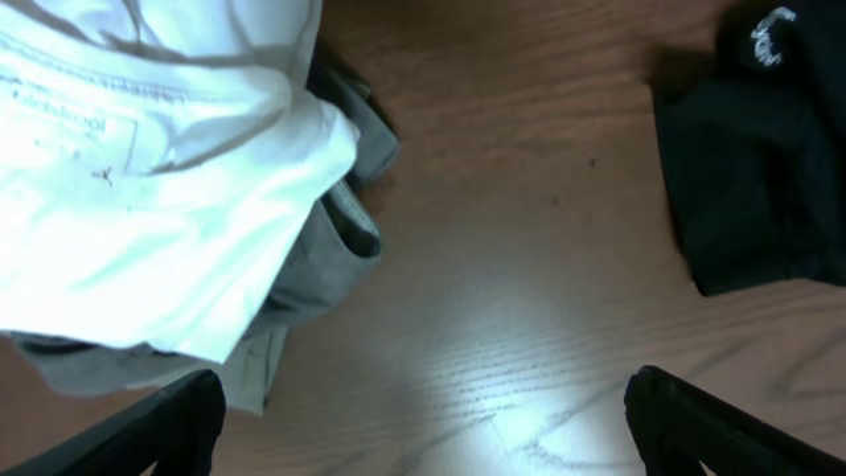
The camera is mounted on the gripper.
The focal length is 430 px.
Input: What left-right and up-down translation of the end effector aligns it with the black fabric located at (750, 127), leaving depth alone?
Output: Adjust 0.198 meters right and 0.019 meters up.
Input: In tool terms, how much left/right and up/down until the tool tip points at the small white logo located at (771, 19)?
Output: Just 0.219 meters right and 0.079 meters up.
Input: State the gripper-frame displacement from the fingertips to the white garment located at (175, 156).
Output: Roughly 0.115 meters left, 0.020 meters up and 0.121 meters forward.
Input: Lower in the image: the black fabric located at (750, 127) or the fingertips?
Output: In the image, the fingertips appear lower than the black fabric located at (750, 127).
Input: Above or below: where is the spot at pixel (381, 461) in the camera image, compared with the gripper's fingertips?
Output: In the camera image, the spot at pixel (381, 461) is below the gripper's fingertips.
